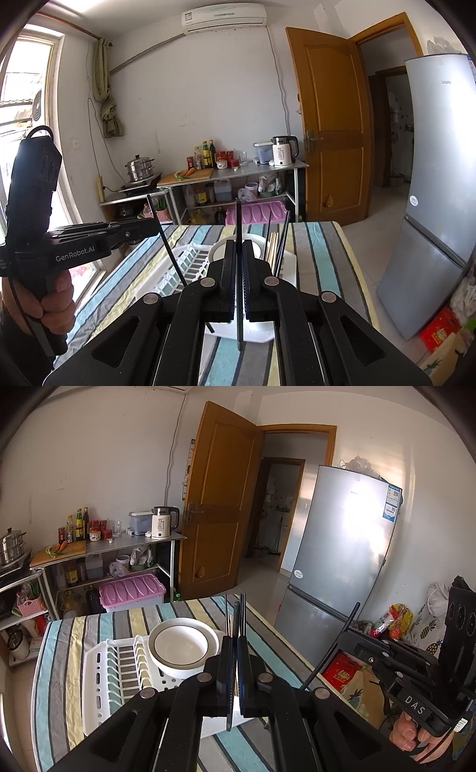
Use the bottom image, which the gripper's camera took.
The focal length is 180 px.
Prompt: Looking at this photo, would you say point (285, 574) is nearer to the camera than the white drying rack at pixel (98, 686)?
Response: No.

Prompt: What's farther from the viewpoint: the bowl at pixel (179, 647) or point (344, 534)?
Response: Point (344, 534).

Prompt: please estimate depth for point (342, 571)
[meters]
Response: Approximately 0.848 m.

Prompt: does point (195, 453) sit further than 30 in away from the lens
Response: Yes.

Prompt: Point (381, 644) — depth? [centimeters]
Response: Approximately 13.0 cm.

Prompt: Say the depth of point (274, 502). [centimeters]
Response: Approximately 344.1 cm.

